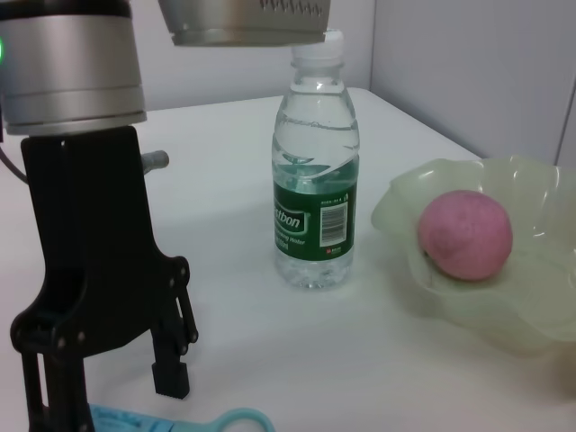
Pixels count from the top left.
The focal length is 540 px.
the peach @ (465, 232) measured width	6.4 cm
